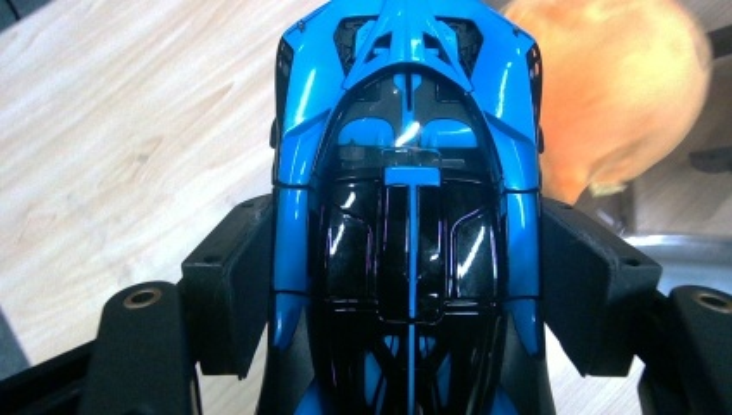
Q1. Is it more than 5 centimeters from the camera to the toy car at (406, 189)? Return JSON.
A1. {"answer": true}

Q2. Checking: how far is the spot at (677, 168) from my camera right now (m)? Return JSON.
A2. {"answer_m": 0.275}

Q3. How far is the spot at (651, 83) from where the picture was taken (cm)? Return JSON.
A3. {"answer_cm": 20.8}

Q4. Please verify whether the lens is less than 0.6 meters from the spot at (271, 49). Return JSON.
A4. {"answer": true}

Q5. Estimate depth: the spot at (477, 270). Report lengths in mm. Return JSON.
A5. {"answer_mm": 79}

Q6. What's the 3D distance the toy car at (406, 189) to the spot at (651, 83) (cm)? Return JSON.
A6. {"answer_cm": 20.8}

